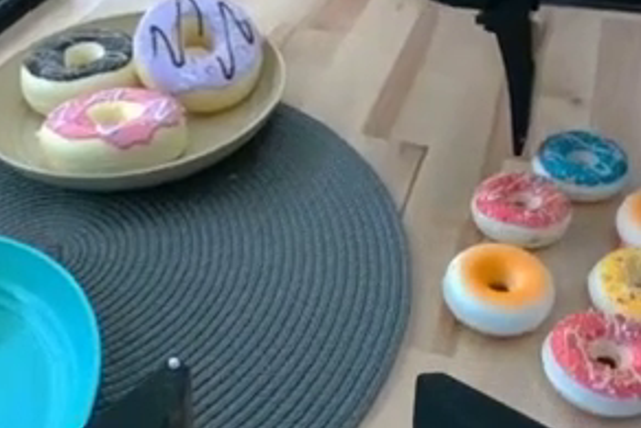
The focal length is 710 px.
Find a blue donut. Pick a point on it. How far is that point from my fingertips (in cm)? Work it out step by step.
Where the fingertips would meet: pixel (314, 400), depth ≈ 11.0 cm
Blue donut: pixel (582, 163), depth ≈ 37.6 cm
Forward = object depth - fingertip depth = 37.6 - 11.0 = 26.6 cm
Right of the fingertips ≈ 16.7 cm
Down from the fingertips ≈ -7.9 cm
Straight-line distance = √(forward² + right² + down²) = √(26.6² + 16.7² + (-7.9)²) = 32.4 cm
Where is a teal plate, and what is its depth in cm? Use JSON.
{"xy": [12, 345], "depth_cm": 32.8}
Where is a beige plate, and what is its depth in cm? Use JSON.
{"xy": [12, 121], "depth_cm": 45.2}
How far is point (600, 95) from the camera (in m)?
0.452
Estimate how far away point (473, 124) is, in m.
0.438
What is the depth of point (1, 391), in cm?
31.0
